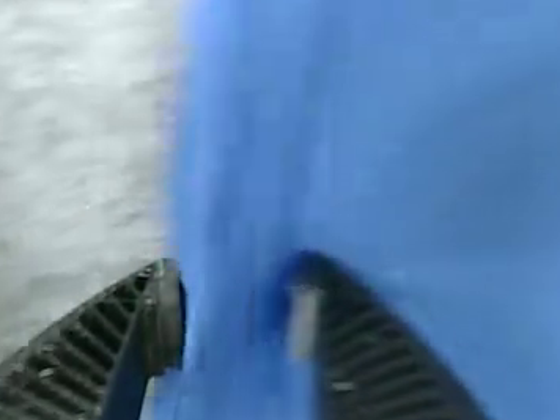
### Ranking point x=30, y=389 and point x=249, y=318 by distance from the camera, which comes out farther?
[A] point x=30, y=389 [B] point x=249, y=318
[B]

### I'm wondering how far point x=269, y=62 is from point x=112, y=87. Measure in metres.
0.022 metres

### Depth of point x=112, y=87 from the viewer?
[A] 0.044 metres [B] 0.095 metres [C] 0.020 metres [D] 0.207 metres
[B]

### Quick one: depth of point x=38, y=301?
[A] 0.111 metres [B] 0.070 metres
[A]

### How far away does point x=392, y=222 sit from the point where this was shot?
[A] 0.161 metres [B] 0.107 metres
[B]

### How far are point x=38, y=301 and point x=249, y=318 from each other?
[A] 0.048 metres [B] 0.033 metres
[B]

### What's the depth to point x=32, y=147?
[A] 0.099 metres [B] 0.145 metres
[A]

